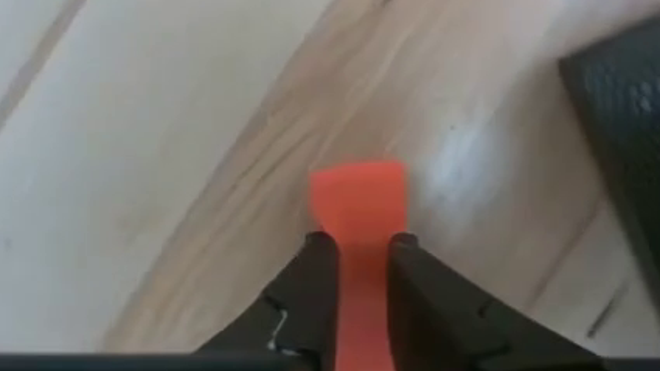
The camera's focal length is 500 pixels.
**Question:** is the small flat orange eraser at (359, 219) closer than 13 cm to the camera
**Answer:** Yes.

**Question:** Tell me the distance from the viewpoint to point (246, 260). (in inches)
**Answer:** 4 in.

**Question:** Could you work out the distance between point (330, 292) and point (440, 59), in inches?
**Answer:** 2 in.

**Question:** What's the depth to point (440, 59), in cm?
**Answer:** 9 cm.

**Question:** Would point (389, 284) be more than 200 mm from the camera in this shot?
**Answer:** No.

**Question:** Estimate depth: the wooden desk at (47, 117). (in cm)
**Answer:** 9 cm.

